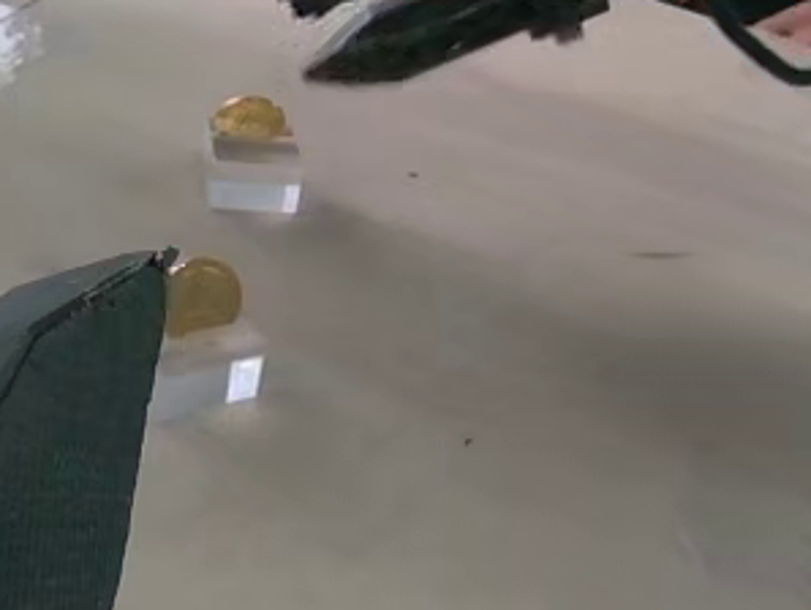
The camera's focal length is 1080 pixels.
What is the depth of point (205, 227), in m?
0.342
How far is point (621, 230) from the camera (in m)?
0.395
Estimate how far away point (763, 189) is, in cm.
44.9
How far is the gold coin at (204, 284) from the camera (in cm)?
28.1
